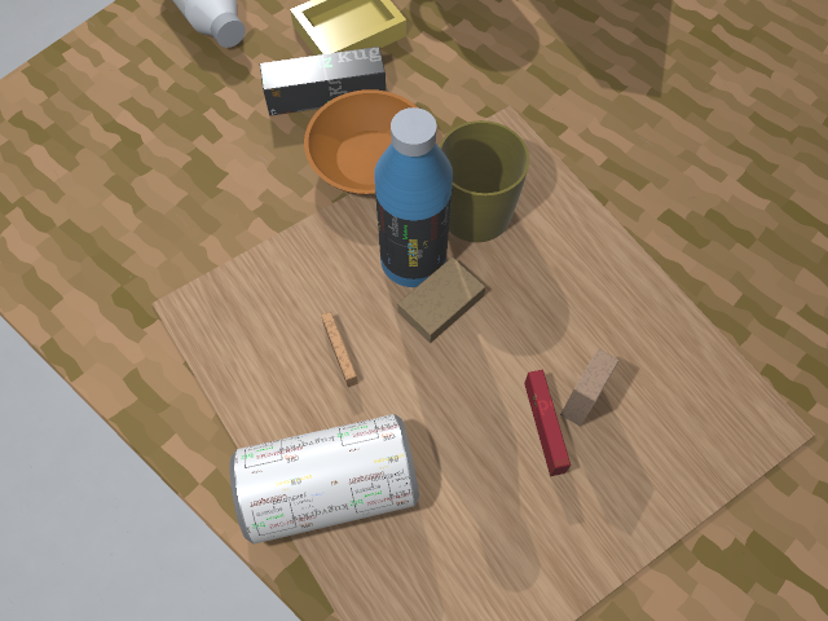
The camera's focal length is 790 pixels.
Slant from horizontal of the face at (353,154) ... 0 deg
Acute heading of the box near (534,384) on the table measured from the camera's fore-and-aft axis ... 11 deg
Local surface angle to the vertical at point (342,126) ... 48 deg
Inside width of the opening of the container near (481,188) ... 2.7 in
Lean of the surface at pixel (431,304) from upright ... 90 deg
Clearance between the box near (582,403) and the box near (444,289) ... 4.1 in
